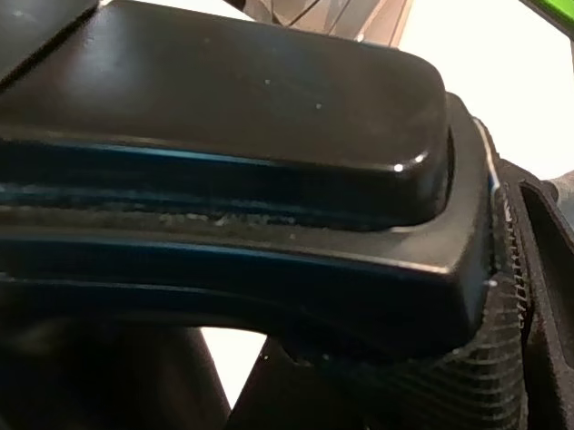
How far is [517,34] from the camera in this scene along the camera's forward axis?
2.271 ft

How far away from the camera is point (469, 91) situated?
1.901 feet

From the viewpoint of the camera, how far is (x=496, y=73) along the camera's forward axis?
0.623 m

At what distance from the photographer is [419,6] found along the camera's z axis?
2.063 feet

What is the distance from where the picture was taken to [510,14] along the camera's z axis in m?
0.716

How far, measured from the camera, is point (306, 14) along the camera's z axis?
1.490 meters
